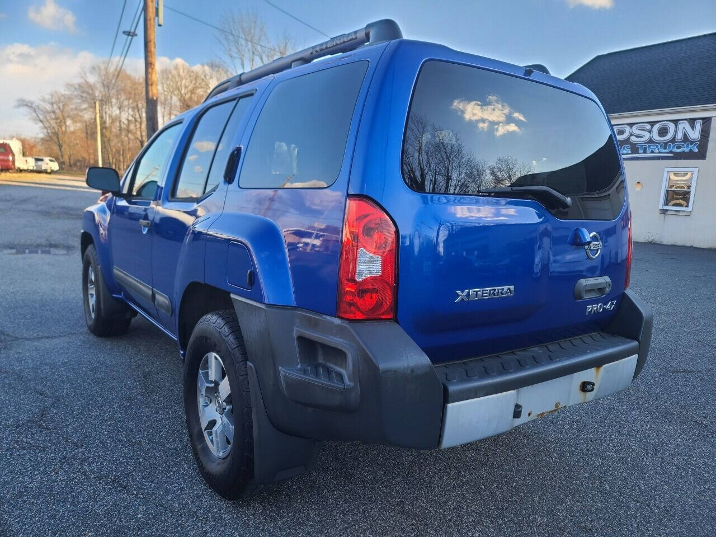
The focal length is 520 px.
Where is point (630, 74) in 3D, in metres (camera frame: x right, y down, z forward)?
(10.14, -7.24, 19.23)

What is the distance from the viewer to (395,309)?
184 centimetres

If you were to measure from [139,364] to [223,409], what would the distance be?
1.94 meters

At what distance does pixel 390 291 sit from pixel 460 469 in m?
1.38

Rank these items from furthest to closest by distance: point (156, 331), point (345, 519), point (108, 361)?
point (156, 331) → point (108, 361) → point (345, 519)

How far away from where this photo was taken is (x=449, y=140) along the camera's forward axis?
202 centimetres

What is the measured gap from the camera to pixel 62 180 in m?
39.1

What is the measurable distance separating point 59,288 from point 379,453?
5546 millimetres

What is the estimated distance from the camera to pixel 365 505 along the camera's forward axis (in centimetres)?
236

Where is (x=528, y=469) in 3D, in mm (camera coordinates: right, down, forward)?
(909, 1070, 2746)

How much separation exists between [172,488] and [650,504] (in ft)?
7.47

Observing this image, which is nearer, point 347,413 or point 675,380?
point 347,413

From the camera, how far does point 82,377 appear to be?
12.3 ft

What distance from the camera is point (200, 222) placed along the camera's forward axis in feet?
8.63

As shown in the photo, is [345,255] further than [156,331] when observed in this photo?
No

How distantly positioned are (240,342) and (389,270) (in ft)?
2.58

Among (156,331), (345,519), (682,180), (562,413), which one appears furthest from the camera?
(682,180)

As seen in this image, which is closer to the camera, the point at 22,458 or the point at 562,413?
the point at 22,458

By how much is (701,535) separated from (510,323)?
126 cm

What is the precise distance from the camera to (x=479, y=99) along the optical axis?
2129 mm

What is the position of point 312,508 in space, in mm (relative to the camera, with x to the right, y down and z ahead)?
(-205, 1083, 2326)

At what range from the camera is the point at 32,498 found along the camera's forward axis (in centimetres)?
232

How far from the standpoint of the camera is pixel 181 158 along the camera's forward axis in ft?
11.0
